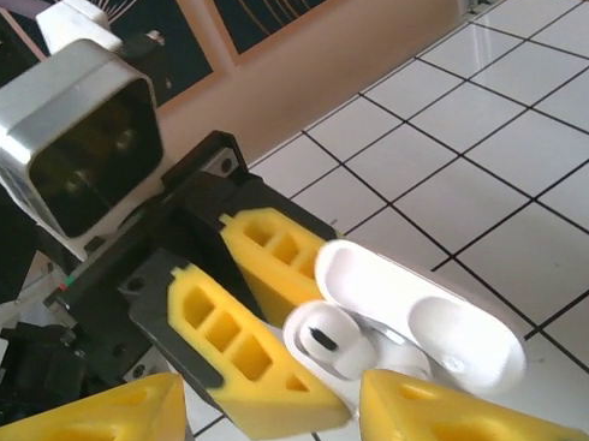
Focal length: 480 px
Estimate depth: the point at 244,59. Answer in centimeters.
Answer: 67.0 cm
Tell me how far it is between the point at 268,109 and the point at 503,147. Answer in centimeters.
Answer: 34.0 cm
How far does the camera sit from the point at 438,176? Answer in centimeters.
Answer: 54.2 cm
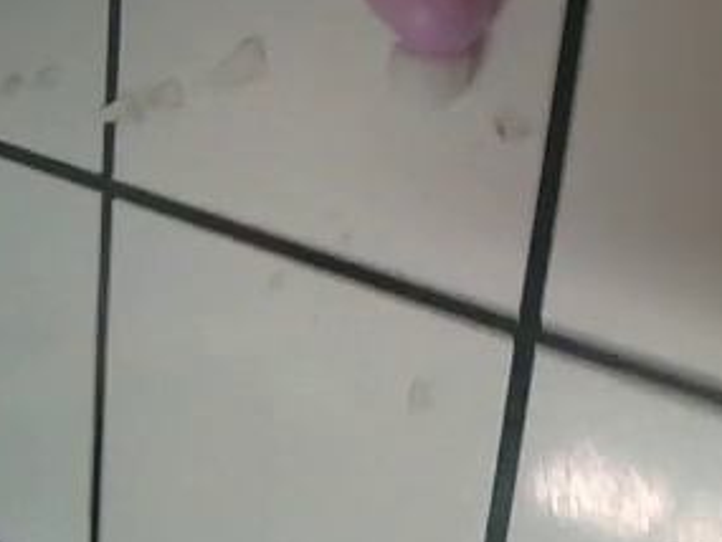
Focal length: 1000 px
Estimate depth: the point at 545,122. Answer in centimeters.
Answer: 14.1 cm
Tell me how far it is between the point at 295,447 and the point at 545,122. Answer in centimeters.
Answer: 7.9 cm
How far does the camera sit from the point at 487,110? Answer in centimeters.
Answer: 14.7 cm
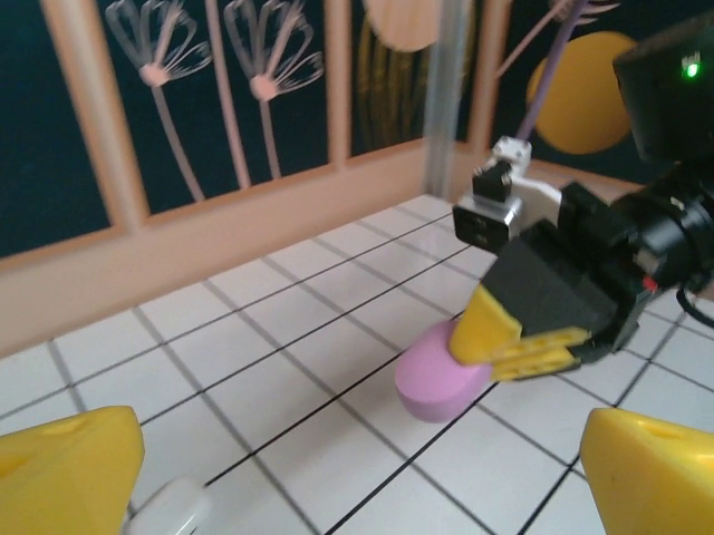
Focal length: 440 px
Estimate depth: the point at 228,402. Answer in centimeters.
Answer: 44.6 cm
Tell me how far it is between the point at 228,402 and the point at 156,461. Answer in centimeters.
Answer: 8.3 cm
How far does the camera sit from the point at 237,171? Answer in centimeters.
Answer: 62.6 cm
